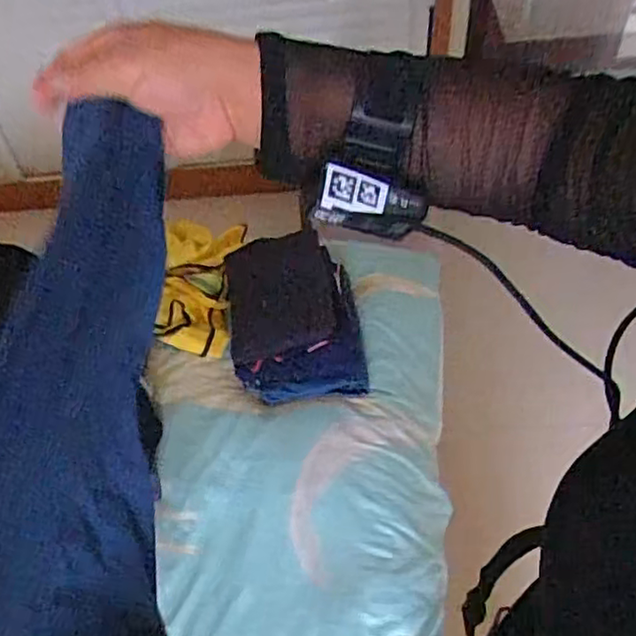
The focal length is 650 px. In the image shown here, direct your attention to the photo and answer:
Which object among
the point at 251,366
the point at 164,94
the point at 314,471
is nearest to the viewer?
the point at 164,94

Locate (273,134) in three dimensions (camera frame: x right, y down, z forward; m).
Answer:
(-0.026, -0.104, 0.383)

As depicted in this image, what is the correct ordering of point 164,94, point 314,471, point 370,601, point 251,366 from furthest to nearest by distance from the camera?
point 251,366 > point 314,471 > point 370,601 > point 164,94

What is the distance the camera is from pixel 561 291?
53.6cm

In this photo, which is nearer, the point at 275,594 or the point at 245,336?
the point at 275,594

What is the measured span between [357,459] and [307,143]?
0.56 m

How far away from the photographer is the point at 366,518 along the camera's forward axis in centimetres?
80.3

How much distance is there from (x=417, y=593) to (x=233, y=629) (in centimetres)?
22.7

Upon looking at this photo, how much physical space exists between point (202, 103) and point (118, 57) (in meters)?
0.05

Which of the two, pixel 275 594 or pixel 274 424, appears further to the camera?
pixel 274 424

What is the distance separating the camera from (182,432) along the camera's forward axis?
90.0cm

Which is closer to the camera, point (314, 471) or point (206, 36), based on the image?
point (206, 36)

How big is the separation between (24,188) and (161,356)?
1.58 meters

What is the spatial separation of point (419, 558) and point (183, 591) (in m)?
0.30

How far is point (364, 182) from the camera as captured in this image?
0.37m

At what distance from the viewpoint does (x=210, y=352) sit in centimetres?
99.3

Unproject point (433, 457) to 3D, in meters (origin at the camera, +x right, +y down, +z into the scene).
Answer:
(0.165, 0.202, 0.920)

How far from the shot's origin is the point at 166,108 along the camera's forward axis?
14.23 inches

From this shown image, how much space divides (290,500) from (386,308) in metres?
0.35

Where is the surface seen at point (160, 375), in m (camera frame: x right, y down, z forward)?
(-0.246, 0.091, 0.990)

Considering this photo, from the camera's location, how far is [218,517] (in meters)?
0.81

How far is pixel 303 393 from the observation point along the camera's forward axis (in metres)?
0.94

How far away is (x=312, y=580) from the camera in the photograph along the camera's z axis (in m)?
0.75
